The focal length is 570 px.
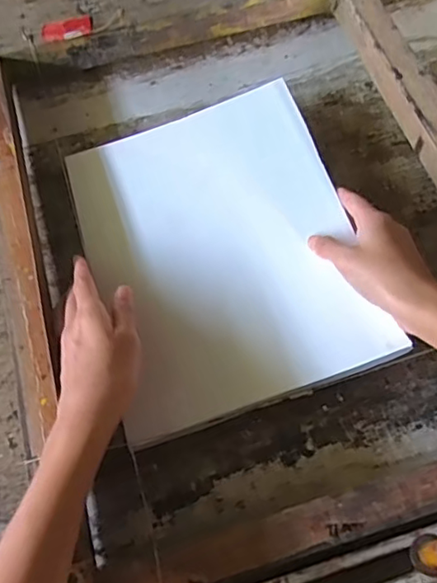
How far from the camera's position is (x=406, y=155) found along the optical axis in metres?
0.528

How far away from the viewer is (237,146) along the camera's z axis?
500mm

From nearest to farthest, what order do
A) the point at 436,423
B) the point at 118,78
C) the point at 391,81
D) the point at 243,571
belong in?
the point at 243,571 → the point at 436,423 → the point at 391,81 → the point at 118,78

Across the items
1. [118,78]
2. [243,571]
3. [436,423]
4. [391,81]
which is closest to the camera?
[243,571]

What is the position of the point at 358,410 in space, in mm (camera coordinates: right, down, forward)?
(104, 87, 437)

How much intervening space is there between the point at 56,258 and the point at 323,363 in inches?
9.33

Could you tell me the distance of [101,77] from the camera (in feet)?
1.899

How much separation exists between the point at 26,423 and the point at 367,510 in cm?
22.4

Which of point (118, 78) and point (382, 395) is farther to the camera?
point (118, 78)

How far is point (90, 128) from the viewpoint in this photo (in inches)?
21.65

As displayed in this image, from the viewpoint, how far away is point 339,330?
0.441m

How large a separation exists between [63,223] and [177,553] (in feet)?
0.932

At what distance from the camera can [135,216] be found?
19.41 inches

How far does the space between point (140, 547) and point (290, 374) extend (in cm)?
15.7

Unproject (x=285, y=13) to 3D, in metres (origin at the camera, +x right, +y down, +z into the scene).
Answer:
(0.071, -0.292, 0.579)

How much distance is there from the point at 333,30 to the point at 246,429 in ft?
1.417

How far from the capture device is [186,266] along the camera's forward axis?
0.469m

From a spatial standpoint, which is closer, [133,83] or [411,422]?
[411,422]

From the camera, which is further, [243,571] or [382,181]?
[382,181]

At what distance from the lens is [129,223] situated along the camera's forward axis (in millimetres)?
491

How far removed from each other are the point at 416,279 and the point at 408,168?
18.1 cm

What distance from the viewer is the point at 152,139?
518mm

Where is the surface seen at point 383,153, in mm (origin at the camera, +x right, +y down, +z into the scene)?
(156, -131, 535)
